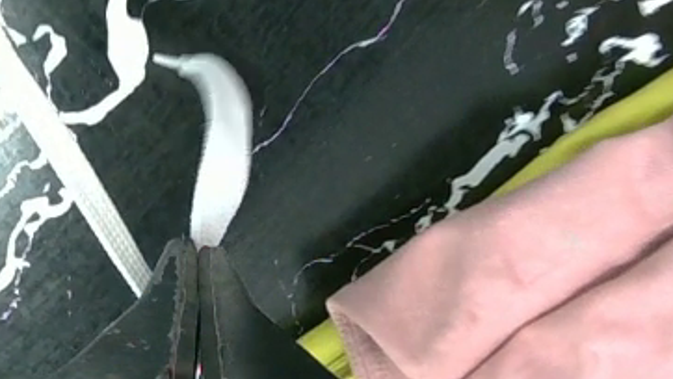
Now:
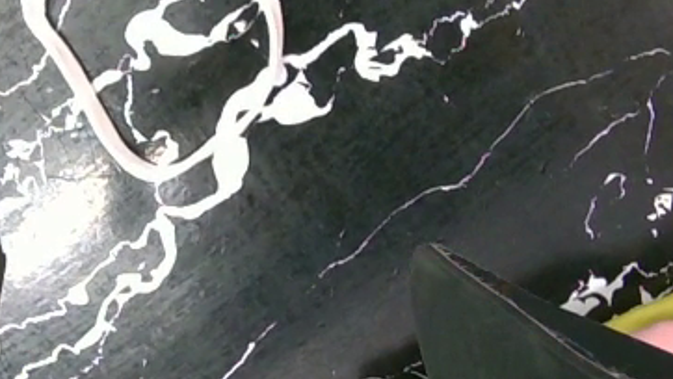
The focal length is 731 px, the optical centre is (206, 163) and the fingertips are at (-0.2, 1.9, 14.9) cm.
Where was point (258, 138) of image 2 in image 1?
[155, 19]
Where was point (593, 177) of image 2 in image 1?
[508, 9]
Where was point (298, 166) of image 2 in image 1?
[205, 43]
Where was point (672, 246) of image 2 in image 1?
[587, 69]
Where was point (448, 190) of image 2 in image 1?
[367, 45]
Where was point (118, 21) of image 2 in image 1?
out of view
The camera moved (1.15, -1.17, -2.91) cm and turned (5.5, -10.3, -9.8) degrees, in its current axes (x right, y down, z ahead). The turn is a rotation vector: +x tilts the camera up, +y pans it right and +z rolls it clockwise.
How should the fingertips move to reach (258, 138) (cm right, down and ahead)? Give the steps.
In image 1: (155, 19)
Lens distortion: small
Corrected for the turn = (155, 19) rotated by (-5.5, 10.3, 9.8) degrees = (305, 95)
Parallax in x = 305 − 258 = 47 px
Pixels from centre = 305 − 206 = 99 px
Depth = (focal length × move right − pixels from centre × move ahead) / parallax = (731 × 1.15 − 99 × (-2.91)) / 47 = (840.65 − (-288.09)) / 47 = 1128.74 / 47 = 24.0 cm
Right of the camera = (x − centre x) × depth / focal length = (258 − 206) × 24.0 / 731 = 1.7 cm
Down from the camera = (y − centre y) × depth / focal length = (138 − 163) × 24.0 / 731 = -0.8 cm
Offset = (right, down, depth) − fingertips = (1.7, -0.8, 24.0) − (-0.2, 1.9, 14.9) = (1.9, -2.7, 9.1) cm
Would the fingertips close on that exact spot? no
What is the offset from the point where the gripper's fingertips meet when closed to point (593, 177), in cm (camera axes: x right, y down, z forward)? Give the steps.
In image 1: (508, 9)
Lens distortion: small
Corrected for the turn = (508, 9) rotated by (-5.5, 10.3, 9.8) degrees = (689, 139)
Parallax in x = 689 − 593 = 96 px
Pixels from centre = 689 − 206 = 483 px
Depth = (focal length × move right − pixels from centre × move ahead) / parallax = (731 × 1.15 − 483 × (-2.91)) / 96 = (840.65 − (-1405.53)) / 96 = 2246.18 / 96 = 23.4 cm
Right of the camera = (x − centre x) × depth / focal length = (593 − 206) × 23.4 / 731 = 12.4 cm
Down from the camera = (y − centre y) × depth / focal length = (177 − 163) × 23.4 / 731 = 0.4 cm
Offset = (right, down, depth) − fingertips = (12.4, 0.4, 23.4) − (-0.2, 1.9, 14.9) = (12.6, -1.5, 8.5) cm
Would the fingertips close on that exact spot? no
